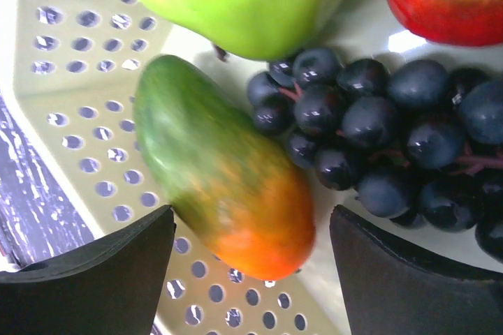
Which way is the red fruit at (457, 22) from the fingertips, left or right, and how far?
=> 52 millimetres to the right
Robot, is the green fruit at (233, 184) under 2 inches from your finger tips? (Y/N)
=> Y
